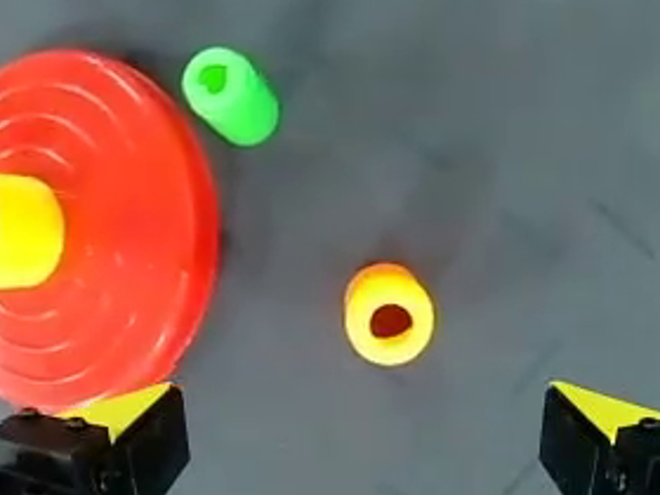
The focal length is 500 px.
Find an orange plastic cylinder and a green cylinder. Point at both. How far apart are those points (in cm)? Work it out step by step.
Orange plastic cylinder: at (387, 305), depth ≈ 15.9 cm
Green cylinder: at (229, 93), depth ≈ 15.6 cm
Gap across the image ≈ 8.7 cm
Depth gap = 15.9 − 15.6 = 0.3 cm
Distance = √(gap across the image² + depth gap²) = √(8.7² + 0.3²) = 8.7 cm
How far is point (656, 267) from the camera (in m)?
0.208
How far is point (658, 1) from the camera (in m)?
0.212
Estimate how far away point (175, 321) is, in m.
0.185
